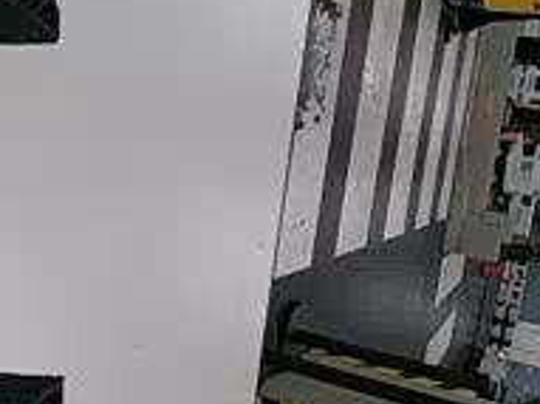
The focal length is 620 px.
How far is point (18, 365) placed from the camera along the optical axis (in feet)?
1.09

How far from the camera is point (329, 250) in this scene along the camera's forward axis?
3110 millimetres

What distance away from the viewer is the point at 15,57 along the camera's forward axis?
0.30 metres

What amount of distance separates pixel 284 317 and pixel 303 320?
0.25m

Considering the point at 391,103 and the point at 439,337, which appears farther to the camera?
the point at 439,337

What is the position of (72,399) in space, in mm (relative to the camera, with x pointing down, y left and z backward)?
(121, 121, -378)

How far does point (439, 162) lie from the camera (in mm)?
5300

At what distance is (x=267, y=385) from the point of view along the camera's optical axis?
8.235 ft

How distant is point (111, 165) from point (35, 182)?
0.194 feet

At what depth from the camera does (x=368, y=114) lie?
3293mm

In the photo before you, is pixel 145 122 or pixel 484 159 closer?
pixel 145 122

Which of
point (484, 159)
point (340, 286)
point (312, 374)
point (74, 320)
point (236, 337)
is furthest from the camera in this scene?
point (484, 159)

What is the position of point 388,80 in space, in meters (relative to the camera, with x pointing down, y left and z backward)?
(-0.698, -0.683, -3.513)

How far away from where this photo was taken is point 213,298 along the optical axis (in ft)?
1.70

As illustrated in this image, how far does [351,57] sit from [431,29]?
155.0 cm

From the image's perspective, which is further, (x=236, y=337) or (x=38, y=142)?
(x=236, y=337)

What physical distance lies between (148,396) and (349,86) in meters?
2.62

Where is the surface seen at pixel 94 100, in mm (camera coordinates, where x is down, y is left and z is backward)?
(-58, 99, -351)

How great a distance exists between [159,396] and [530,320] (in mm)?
14382

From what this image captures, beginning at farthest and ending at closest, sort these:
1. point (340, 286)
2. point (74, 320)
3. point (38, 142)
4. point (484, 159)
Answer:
point (484, 159) > point (340, 286) > point (74, 320) > point (38, 142)

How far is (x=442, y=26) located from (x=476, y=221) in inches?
105.46

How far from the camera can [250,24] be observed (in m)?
0.49

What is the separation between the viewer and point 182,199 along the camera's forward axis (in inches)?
17.74
